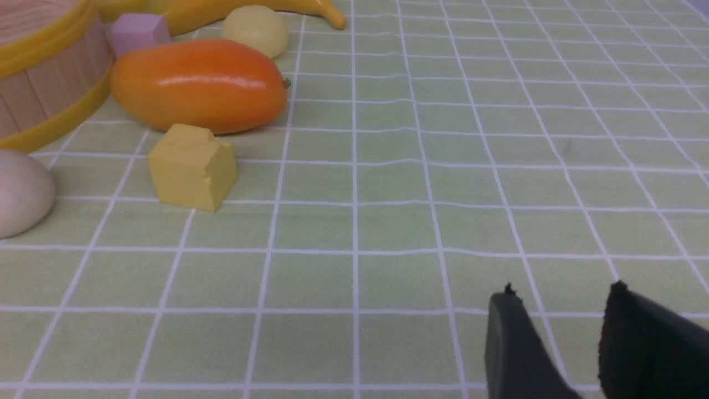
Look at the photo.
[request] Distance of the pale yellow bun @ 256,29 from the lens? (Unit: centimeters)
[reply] 41.4 cm.
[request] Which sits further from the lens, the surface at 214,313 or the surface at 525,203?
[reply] The surface at 525,203.
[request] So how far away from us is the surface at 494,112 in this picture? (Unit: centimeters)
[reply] 38.7 cm.
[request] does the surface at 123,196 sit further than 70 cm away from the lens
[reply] No.
